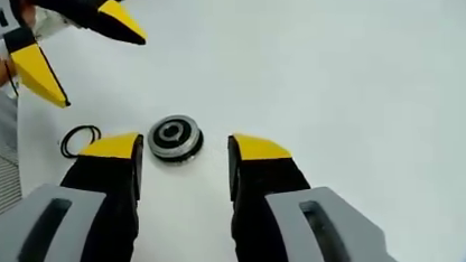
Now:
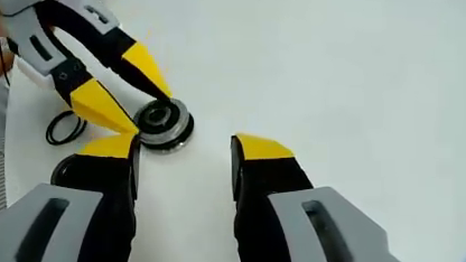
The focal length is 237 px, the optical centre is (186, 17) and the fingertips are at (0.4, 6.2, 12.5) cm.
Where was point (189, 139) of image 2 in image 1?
[199, 152]
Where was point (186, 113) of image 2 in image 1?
[196, 129]
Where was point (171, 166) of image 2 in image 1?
[182, 177]
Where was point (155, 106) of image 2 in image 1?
[168, 123]
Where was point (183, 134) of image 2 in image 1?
[194, 149]
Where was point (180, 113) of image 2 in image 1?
[192, 129]
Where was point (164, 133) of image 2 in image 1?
[177, 148]
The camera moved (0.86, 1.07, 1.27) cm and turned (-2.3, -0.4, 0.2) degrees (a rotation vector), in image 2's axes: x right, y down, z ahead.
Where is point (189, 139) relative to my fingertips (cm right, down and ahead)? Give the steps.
Same point in image 1: (199, 152)
Lens distortion: too large to triangulate
Depth by eye ≈ 15.4 cm
Right of the camera ≈ 0.2 cm
Down from the camera ≈ 8.7 cm
From the fingertips = (right, down, depth) − fingertips = (0.2, 8.7, 15.4) − (0.4, 6.2, 12.5) = (-0.2, 2.5, 2.9) cm
Between the fingers? no
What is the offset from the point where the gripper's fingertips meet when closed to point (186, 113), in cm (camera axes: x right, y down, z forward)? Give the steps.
Same point in image 1: (196, 129)
Lens distortion: small
With the camera's turn undone = (196, 129) rotated by (2.3, 0.4, -0.2) degrees = (198, 118)
Disparity in x = 198 − 186 = 12 px
Pixels from centre = 198 − 186 = 12 px
Depth = (focal length × move right − pixels from centre × move ahead) / disparity = (237 × 0.86 − 12 × 1.27) / 12 = (203.82 − 15.24) / 12 = 188.58 / 12 = 15.7 cm
Right of the camera ≈ 0.0 cm
Down from the camera ≈ 6.8 cm
From the fingertips = (right, down, depth) − fingertips = (0.0, 6.8, 15.7) − (0.4, 6.2, 12.5) = (-0.4, 0.6, 3.2) cm
Between the fingers? no
